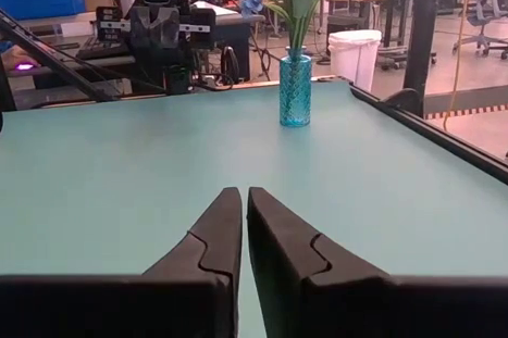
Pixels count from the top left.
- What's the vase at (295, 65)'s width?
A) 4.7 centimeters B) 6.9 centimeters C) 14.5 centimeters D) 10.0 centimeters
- A
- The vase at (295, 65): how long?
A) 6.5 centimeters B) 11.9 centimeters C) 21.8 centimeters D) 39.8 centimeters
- B
